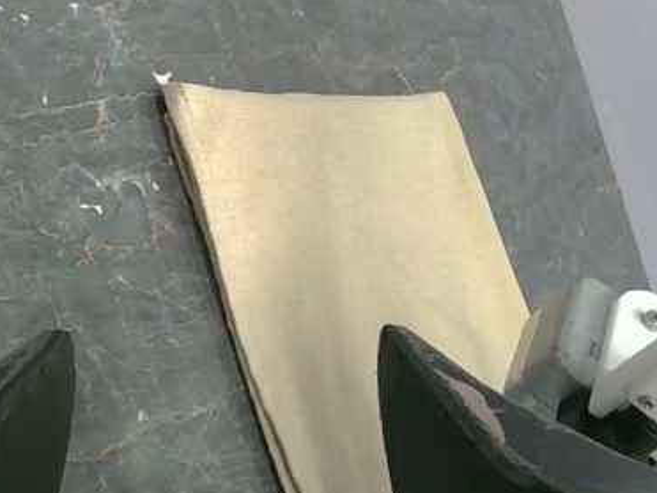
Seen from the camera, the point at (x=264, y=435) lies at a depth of 30.0 cm.
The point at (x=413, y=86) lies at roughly 50.4 cm from the camera.
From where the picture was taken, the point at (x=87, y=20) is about 29.2 cm away.
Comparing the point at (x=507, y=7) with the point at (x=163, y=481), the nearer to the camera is the point at (x=163, y=481).
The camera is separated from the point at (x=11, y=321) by 22.7 cm.
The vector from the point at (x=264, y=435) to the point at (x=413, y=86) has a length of 28.2 cm.
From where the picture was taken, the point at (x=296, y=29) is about 41.2 cm away.
